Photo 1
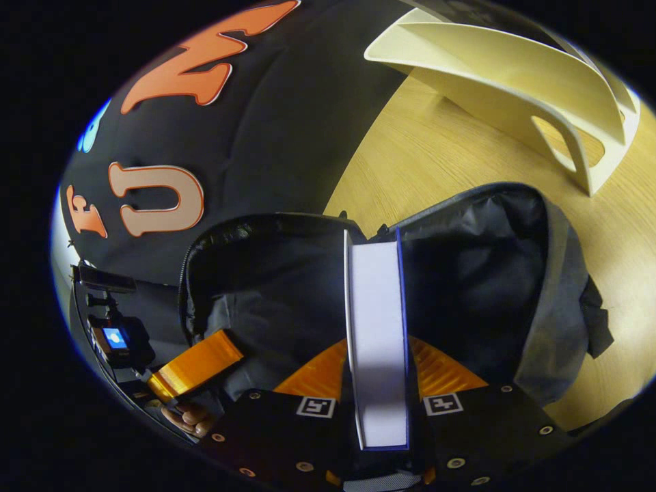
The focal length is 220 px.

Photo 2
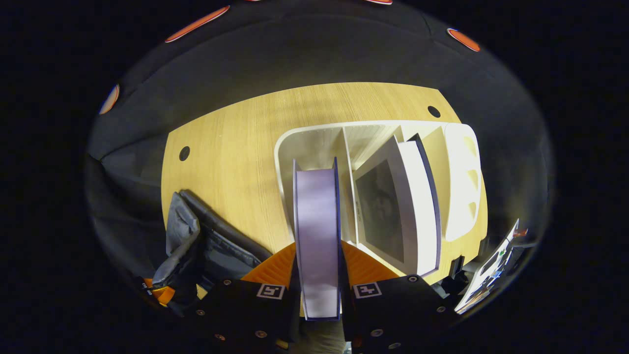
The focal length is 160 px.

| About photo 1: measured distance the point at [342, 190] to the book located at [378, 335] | 22 inches. |
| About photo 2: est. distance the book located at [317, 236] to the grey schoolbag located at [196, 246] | 16 inches. |
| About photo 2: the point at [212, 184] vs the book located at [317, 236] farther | The point at [212, 184]. |
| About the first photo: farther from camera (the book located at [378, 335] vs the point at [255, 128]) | The point at [255, 128]. |
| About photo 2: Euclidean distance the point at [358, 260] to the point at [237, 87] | 19 inches. |
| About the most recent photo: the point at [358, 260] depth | 4 inches. |
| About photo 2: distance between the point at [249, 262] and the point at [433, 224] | 15 inches. |
